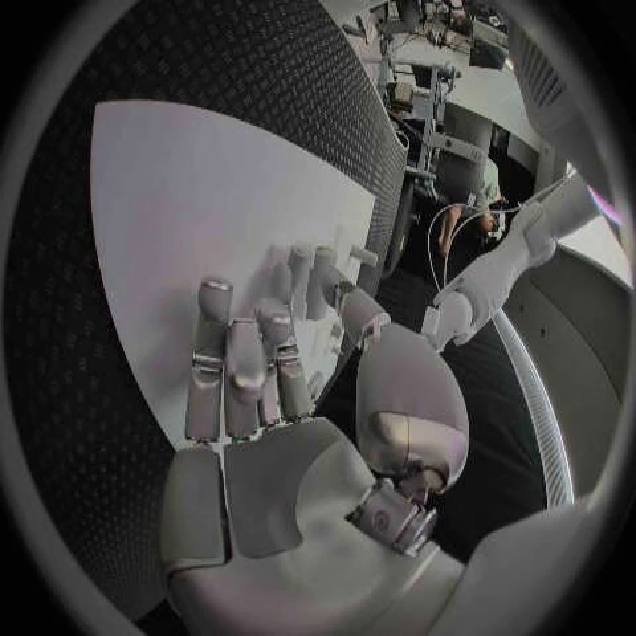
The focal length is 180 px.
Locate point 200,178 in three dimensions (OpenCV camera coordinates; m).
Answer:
(-0.060, -0.059, 0.072)

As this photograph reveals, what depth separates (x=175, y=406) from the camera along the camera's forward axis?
10.1 centimetres

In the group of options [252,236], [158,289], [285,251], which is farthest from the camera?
[285,251]

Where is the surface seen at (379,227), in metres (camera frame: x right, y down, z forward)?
(0.174, -0.188, 0.424)

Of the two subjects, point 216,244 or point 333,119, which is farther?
point 333,119

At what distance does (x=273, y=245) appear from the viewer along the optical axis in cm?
13.8

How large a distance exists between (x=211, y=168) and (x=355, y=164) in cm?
20.8

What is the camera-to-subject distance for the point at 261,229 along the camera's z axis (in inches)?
4.80

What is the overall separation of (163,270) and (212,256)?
31 mm

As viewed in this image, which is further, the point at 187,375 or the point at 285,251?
the point at 285,251

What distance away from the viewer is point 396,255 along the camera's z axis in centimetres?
140.1

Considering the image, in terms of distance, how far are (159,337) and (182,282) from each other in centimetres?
2.9

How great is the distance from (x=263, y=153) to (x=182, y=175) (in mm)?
56

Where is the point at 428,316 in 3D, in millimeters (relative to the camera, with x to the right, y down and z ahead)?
(242, -1, 326)

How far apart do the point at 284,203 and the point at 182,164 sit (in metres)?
0.082

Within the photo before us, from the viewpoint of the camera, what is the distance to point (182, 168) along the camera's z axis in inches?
2.44

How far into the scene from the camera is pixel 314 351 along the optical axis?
29.9 centimetres

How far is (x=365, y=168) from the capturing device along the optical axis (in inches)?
9.47

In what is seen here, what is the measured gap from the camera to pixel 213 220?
8.9 cm

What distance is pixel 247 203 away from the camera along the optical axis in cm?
10.3

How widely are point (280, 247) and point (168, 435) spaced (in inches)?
6.08

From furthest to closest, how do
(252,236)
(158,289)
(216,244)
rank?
(252,236)
(216,244)
(158,289)
